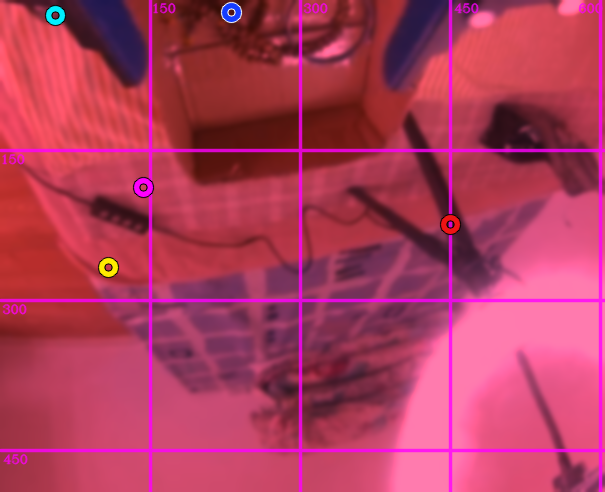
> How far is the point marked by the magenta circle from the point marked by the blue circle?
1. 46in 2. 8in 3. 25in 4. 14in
2. 8in
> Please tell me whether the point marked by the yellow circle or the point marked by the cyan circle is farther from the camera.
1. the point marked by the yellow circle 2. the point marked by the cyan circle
1. the point marked by the yellow circle
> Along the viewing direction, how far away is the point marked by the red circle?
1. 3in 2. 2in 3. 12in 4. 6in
3. 12in
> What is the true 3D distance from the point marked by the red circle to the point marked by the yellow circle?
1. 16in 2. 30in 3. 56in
1. 16in
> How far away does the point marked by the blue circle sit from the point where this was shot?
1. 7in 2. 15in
1. 7in
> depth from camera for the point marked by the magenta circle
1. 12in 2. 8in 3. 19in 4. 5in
1. 12in
